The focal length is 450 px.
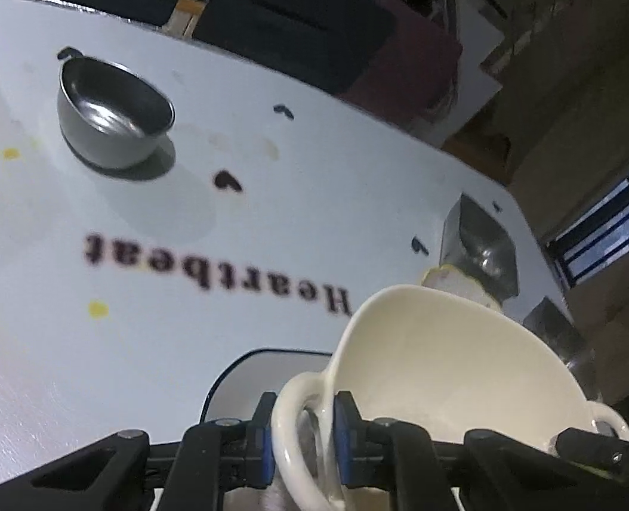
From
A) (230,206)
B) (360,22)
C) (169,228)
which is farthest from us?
(360,22)

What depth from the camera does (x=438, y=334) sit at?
0.207 metres

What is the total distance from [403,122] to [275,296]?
6.578ft

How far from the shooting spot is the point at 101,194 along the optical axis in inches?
11.80

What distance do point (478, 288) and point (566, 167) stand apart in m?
2.591

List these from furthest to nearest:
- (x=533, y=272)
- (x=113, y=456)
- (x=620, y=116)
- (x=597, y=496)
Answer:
1. (x=620, y=116)
2. (x=533, y=272)
3. (x=113, y=456)
4. (x=597, y=496)

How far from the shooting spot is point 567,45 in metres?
2.223

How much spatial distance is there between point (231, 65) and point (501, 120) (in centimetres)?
269.1

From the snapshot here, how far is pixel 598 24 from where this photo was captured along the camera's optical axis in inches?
83.19

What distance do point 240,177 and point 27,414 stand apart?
27.0 cm

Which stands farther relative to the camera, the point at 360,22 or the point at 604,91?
the point at 604,91

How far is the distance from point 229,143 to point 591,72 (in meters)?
2.988

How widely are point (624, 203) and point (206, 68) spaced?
268.1 centimetres

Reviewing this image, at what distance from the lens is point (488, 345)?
0.212 m

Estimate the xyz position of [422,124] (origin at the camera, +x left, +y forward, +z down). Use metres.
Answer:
(-0.607, 2.417, -0.750)

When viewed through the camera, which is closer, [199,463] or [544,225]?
[199,463]

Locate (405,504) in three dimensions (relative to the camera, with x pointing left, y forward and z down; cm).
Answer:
(-1.5, 6.4, 4.1)

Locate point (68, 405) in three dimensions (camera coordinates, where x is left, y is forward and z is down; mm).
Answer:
(134, 206, 79)

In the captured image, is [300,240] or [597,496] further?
[300,240]

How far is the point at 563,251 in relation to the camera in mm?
2587

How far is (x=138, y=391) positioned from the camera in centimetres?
23.5

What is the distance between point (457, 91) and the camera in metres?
2.245

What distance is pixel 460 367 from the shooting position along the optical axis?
8.23 inches
